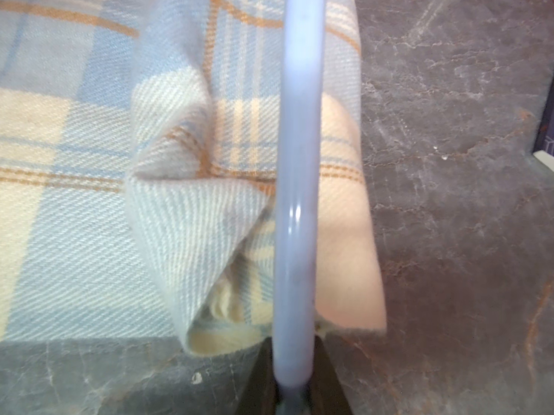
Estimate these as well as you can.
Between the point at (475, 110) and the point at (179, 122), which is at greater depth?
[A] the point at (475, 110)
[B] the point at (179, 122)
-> A
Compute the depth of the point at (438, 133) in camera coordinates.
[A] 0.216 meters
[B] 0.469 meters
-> A
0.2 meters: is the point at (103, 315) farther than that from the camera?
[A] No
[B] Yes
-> A
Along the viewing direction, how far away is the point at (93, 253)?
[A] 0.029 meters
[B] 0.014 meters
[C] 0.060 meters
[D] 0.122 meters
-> D
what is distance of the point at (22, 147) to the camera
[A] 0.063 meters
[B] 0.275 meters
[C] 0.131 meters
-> C
